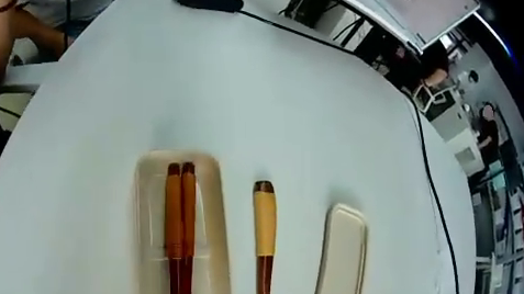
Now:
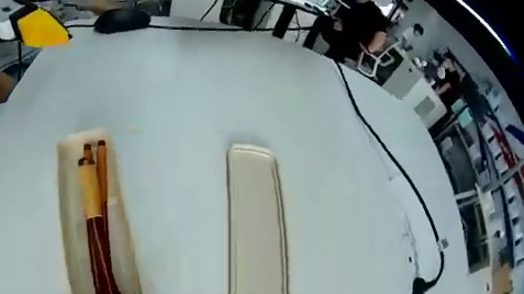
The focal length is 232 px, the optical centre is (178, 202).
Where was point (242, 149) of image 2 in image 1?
[343, 210]
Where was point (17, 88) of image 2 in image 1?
[69, 52]
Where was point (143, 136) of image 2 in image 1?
[242, 168]
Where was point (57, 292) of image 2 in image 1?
out of view
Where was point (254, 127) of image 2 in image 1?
[352, 180]
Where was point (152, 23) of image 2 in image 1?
[244, 9]
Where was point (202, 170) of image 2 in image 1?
[302, 229]
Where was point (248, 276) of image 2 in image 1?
out of view
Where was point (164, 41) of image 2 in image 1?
[257, 37]
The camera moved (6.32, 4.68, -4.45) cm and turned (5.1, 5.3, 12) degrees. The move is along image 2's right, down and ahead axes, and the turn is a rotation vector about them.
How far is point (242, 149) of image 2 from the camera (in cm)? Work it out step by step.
In image 1: (343, 210)
Lens distortion: too large to triangulate
Estimated depth ≈ 22.9 cm
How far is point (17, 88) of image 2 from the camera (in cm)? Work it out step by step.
In image 1: (69, 52)
Lens distortion: too large to triangulate
Estimated depth ≈ 23.9 cm
